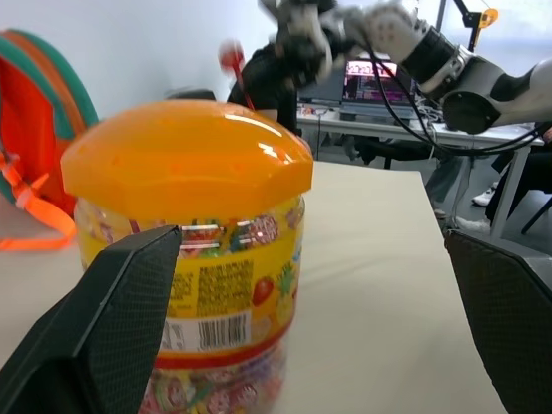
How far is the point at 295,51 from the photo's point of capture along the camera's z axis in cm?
41.5

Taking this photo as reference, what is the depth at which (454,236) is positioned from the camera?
3.84 inches

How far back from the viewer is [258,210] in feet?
0.567

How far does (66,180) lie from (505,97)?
412mm

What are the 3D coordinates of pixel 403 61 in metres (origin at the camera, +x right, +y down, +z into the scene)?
(0.140, -0.160, 0.426)

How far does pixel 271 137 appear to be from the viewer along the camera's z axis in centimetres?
19.0

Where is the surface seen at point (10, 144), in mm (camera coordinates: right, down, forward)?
(-320, -76, 483)

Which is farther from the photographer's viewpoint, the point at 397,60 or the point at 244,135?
the point at 397,60

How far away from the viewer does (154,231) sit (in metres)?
0.098

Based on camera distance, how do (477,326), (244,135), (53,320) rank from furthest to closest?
(244,135), (477,326), (53,320)

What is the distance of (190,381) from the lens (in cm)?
20.4

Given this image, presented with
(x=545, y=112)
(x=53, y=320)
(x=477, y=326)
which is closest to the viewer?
(x=53, y=320)

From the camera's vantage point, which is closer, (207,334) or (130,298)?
(130,298)

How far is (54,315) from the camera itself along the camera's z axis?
0.202ft

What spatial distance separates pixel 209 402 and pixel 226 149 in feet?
0.463

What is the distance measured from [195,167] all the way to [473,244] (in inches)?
4.38

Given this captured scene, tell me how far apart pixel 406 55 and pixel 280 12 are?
0.141 m

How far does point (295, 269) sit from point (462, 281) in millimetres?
120

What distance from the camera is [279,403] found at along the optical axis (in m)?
0.277

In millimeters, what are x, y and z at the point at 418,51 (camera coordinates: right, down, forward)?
(152, -166, 413)

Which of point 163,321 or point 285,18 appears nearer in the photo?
point 163,321

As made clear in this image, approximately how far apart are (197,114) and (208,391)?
0.145 meters

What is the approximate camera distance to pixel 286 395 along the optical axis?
28.3 cm
